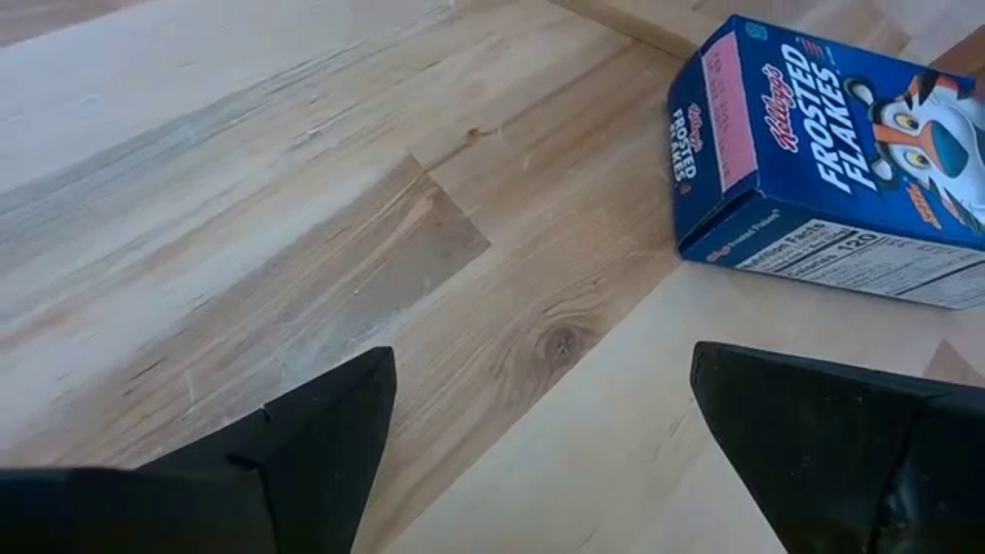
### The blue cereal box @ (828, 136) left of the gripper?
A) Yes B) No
B

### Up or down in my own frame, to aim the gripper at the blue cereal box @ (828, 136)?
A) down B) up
B

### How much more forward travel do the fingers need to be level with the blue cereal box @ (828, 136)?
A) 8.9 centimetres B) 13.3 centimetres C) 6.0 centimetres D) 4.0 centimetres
C

